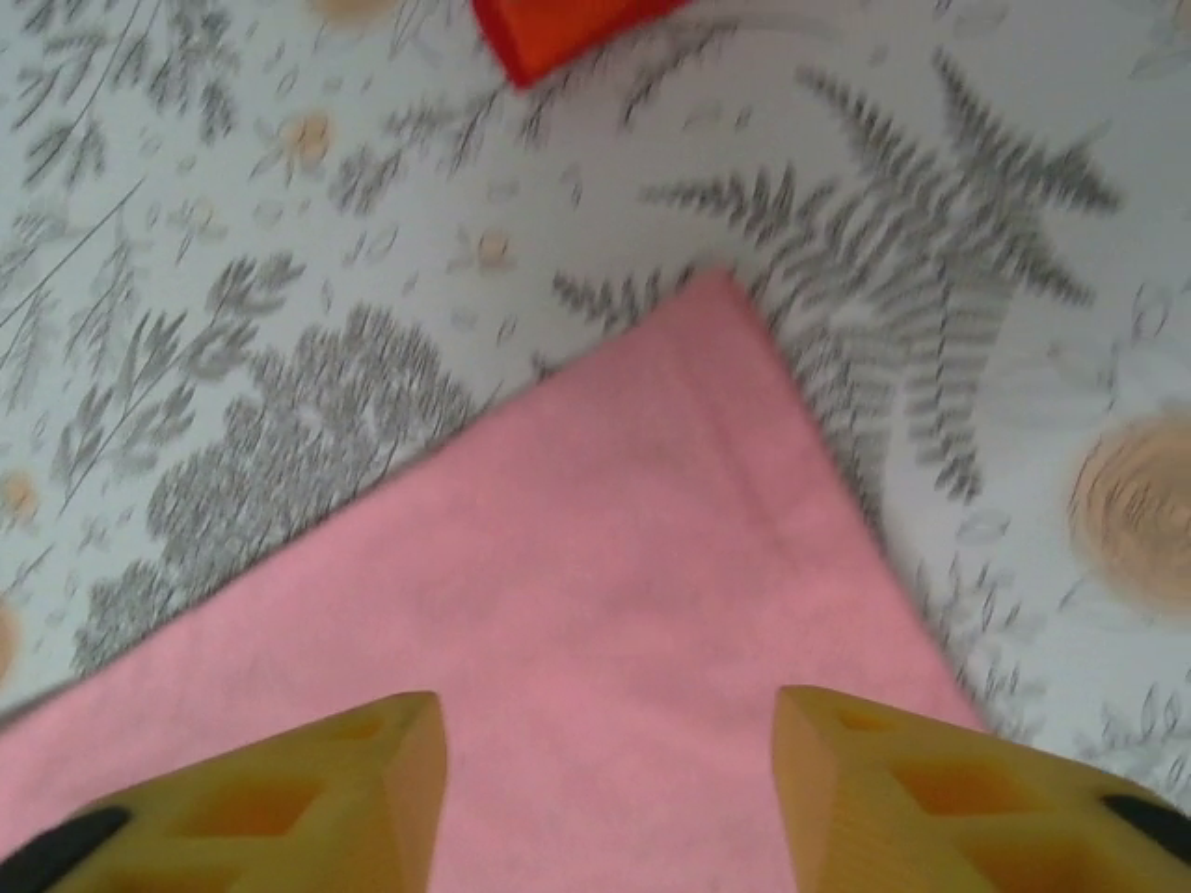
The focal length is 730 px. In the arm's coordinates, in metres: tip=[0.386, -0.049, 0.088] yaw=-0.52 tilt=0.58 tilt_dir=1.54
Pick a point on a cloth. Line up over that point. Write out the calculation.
Cloth: pixel (639, 549)
Spot straight below the gripper: (705, 623)
Error right in the image: about -0.015 m
Error up in the image: about 0.016 m
Image right, in the arm's axes = (cos(yaw), sin(yaw)) = (cos(-0.52), sin(-0.52)) = (0.868, -0.497)
Image up, in the arm's axes = (-sin(yaw), cos(yaw)) = (0.497, 0.868)
Move = error right * image right + error up * image up = -0.015 * (0.868, -0.497) + 0.016 * (0.497, 0.868) = (-0.005, 0.021) m
Target = tip + move = (0.386, -0.049) + (-0.005, 0.021) = (0.381, -0.028) m
Length of the move = sqrt((-0.005)^2 + 0.021^2) = 0.022 m
Already lined up (within 0.02 m)? 0.022 >= 0.02, so no
